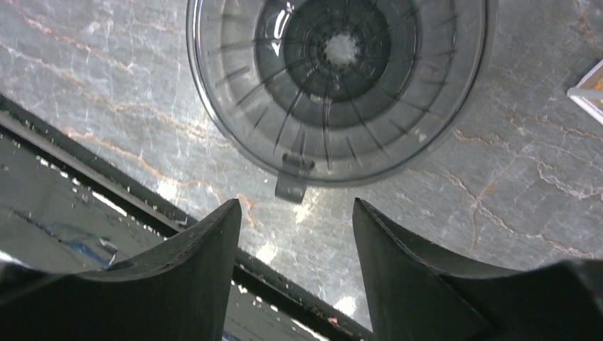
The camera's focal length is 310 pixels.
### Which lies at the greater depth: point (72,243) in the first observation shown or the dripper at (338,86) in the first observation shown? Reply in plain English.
I think point (72,243) in the first observation shown.

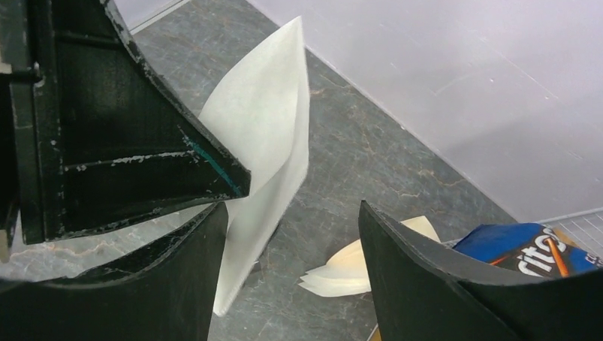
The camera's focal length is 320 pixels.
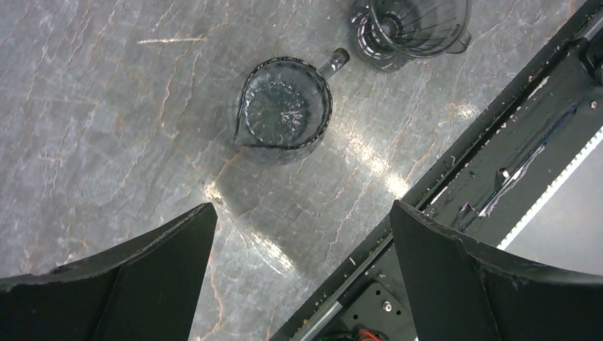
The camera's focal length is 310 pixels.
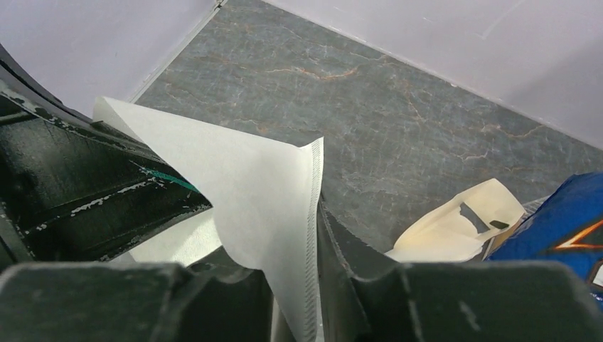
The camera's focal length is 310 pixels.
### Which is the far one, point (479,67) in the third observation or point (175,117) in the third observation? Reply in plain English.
Point (479,67) in the third observation.

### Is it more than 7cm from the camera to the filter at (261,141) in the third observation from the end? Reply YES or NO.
YES.

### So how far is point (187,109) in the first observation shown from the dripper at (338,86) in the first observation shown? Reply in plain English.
Roughly 10.3cm.

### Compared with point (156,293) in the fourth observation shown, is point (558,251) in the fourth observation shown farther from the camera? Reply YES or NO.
YES.

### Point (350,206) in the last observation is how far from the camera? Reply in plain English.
Close to 50.8cm.

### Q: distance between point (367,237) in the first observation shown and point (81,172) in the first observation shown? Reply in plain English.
About 24.0cm.

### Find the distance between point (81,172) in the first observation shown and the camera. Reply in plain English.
Maybe 24.3cm.

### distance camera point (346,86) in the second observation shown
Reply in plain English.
I'd say 68.6cm.

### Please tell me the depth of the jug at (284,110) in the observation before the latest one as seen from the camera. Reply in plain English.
I'd estimate 34.8cm.

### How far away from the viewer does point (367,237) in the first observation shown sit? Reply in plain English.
11.4cm from the camera.

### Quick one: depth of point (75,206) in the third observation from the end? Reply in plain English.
Around 10.4cm.

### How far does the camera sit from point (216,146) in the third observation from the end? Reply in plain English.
Roughly 13.5cm from the viewpoint.

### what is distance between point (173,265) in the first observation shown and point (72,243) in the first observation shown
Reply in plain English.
Estimated: 25.7cm.

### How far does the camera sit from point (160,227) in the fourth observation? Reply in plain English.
Somewhere near 14.1cm.

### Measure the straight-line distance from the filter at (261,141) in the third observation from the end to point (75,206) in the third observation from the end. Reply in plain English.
That's roughly 7.6cm.

